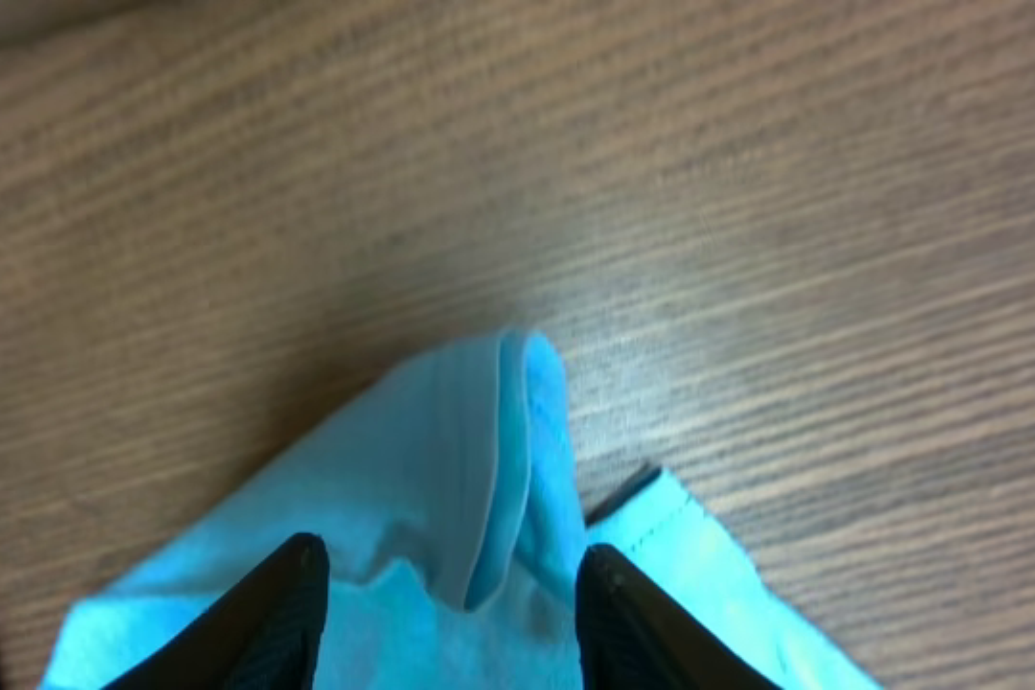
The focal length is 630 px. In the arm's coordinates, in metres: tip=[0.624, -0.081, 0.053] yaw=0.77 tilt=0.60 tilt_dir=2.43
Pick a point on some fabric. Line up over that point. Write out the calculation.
Fabric: at (426, 480)
Going straight down, the gripper lands at: (462, 531)
Gap right in the picture ≈ -0.008 m
Gap up in the picture ≈ 0.010 m
Picture right, in the arm's axes = (cos(yaw), sin(yaw)) = (cos(0.77), sin(0.77)) = (0.718, 0.696)
Picture up, in the arm's axes = (-sin(yaw), cos(yaw)) = (-0.696, 0.718)
Move = gap right · picture right + gap up · picture up = -0.008 · (0.718, 0.696) + 0.010 · (-0.696, 0.718) = (-0.013, 0.002) m
Goal = tip + move = (0.624, -0.081) + (-0.013, 0.002) = (0.611, -0.079) m
Distance to move = √((-0.013)² + 0.002²) = 0.013 m
Lined up before moving (within 0.02 m)? 0.013 < 0.02, so yes
